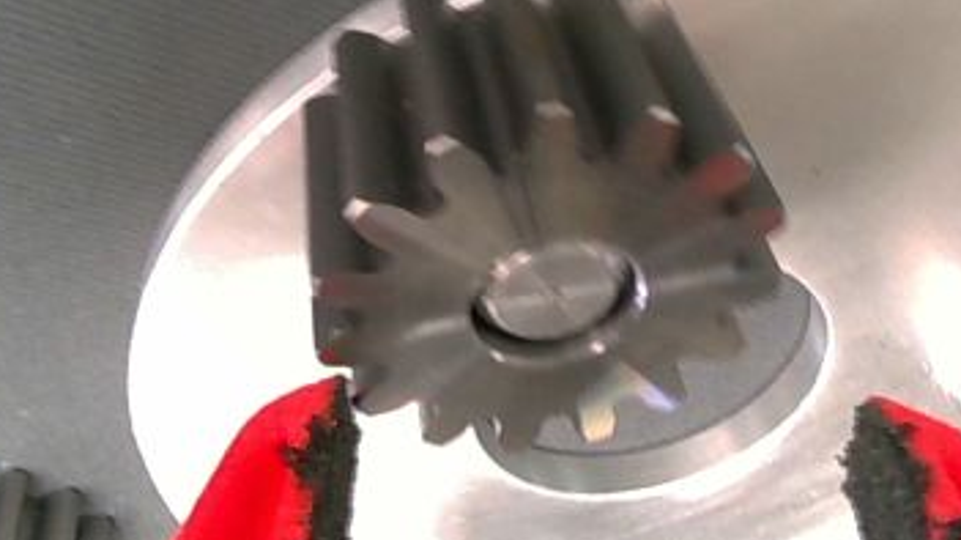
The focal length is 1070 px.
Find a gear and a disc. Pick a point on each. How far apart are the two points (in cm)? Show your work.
Gear: pixel (546, 206), depth ≈ 9.0 cm
Disc: pixel (940, 138), depth ≈ 13.0 cm
Offset across the image ≈ 5.0 cm
Depth offset = 13.0 − 9.0 = 4.0 cm
Straight-line distance = √(offset across the image² + depth offset²) = √(5.0² + 4.0²) = 6.4 cm
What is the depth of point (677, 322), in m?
0.098
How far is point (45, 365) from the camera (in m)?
0.134
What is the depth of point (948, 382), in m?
0.158
